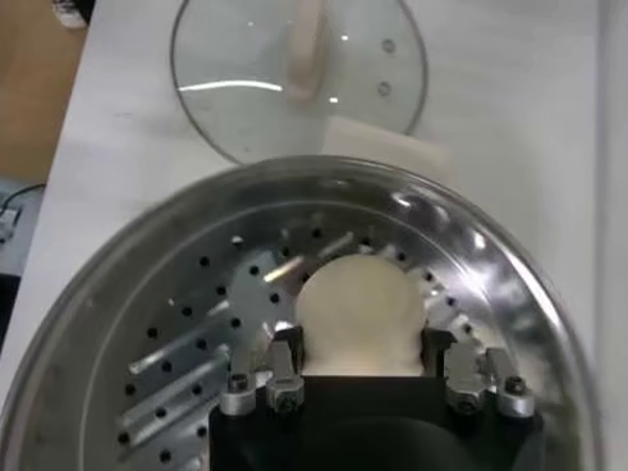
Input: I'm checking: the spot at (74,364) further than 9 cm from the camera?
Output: Yes.
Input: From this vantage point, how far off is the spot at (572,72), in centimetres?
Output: 48.5 cm.
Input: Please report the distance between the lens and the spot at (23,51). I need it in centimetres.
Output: 119.1 cm.
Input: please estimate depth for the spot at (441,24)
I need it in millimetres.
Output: 481 mm.
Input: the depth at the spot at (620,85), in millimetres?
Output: 477 mm.
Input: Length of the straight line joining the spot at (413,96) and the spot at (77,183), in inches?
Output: 14.6 in.
